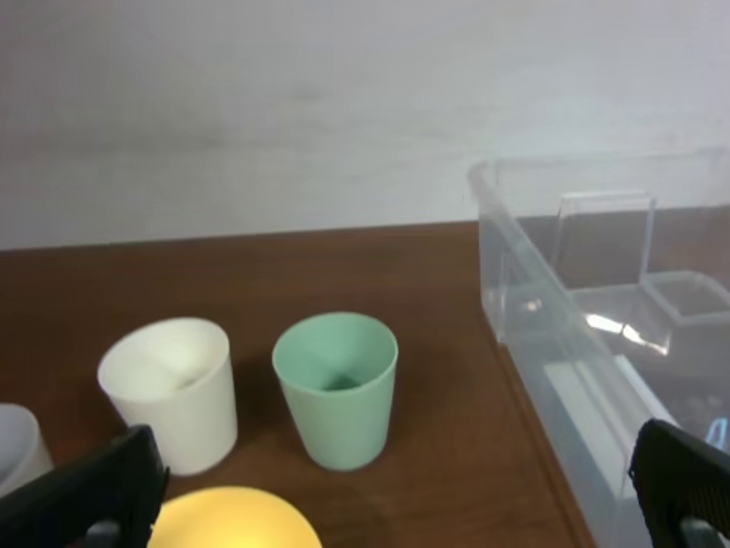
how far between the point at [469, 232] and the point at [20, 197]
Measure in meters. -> Straight line: 0.550 metres.
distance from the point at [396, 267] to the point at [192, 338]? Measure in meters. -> ~0.262 metres
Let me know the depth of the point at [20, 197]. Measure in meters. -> Around 0.627 metres.
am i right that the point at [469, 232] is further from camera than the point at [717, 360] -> Yes
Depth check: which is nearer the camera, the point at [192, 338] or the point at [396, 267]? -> The point at [192, 338] is the nearer one.
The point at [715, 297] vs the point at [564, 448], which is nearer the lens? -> That's the point at [564, 448].
